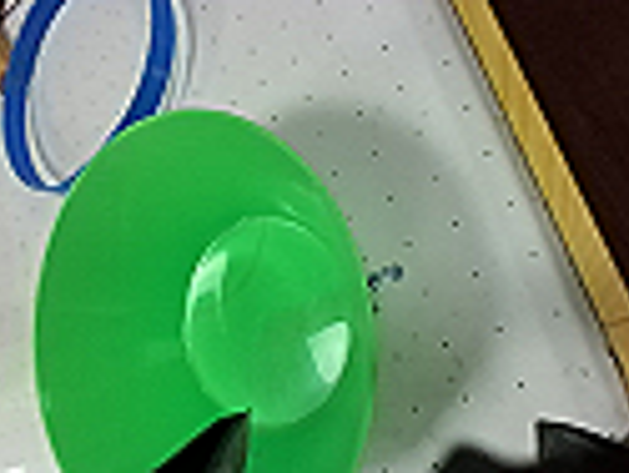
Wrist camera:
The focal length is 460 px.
As for the blue-rimmed bowl at (83,93) and the point at (586,244), the farther away is the blue-rimmed bowl at (83,93).
In camera coordinates, the point at (445,153) has a depth of 201 millimeters.
In camera coordinates, the point at (369,93) has a depth of 221 millimeters.
From the blue-rimmed bowl at (83,93) to the point at (364,239) it is 280 millimeters.
The point at (364,239) appears at a camera distance of 219 millimeters.
